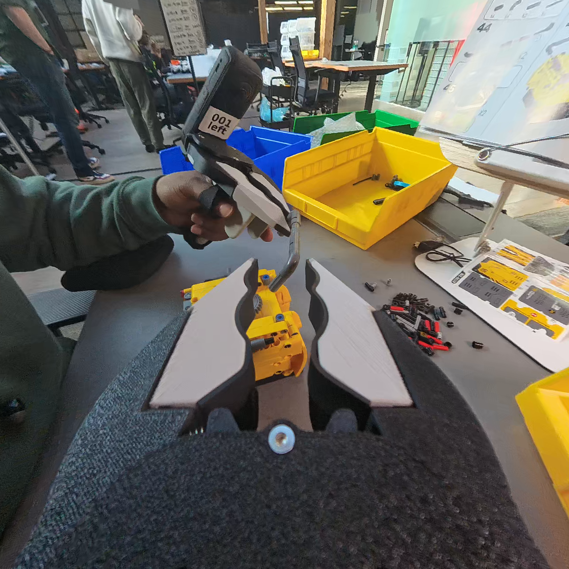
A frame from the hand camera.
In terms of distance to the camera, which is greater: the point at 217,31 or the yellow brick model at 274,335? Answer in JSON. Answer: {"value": "point at 217,31"}
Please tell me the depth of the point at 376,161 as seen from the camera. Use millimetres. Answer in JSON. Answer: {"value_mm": 589}
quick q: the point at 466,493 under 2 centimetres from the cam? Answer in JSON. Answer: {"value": false}
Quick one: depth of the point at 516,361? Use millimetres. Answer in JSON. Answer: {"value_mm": 264}
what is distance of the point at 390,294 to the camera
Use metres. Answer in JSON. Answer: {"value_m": 0.340}
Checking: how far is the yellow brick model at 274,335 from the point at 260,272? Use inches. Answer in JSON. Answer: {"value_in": 2.7}
